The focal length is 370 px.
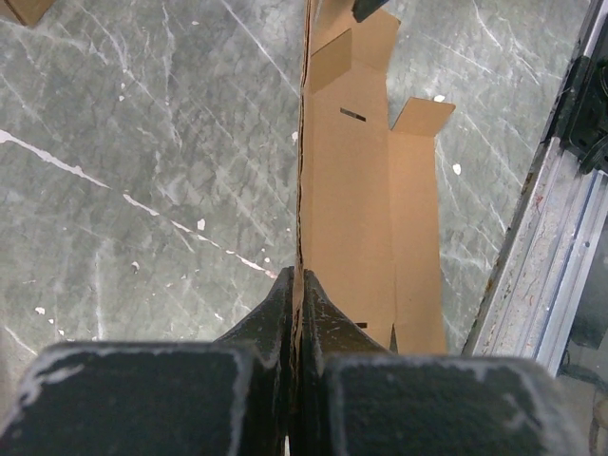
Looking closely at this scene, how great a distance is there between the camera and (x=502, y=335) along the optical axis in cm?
34.4

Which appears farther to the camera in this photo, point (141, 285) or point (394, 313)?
point (394, 313)

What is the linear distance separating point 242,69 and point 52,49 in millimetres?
150

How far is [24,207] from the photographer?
0.273 m

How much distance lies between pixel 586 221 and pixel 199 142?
392mm

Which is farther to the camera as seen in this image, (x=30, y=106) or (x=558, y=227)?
(x=558, y=227)

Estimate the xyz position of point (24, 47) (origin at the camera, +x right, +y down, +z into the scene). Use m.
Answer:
(-0.218, -0.144, 0.289)

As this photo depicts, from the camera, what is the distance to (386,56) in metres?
0.348

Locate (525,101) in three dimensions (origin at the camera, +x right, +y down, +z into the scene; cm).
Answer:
(23.5, -13.6, 38.8)

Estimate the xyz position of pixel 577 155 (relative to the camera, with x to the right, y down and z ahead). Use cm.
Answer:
(29.1, -8.0, 39.1)

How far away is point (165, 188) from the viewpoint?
29.7 cm

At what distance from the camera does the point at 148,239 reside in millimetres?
289

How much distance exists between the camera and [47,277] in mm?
270

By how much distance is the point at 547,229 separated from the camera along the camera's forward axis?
371 millimetres

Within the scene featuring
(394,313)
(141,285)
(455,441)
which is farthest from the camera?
(394,313)

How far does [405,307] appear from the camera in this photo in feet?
1.045

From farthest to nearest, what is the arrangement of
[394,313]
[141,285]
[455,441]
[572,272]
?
[572,272] → [394,313] → [141,285] → [455,441]

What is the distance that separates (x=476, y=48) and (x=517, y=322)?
0.279 meters

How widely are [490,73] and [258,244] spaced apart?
0.983 feet

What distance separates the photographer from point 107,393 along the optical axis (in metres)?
0.033

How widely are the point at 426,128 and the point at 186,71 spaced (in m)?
0.221

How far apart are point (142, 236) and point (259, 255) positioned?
0.092 m
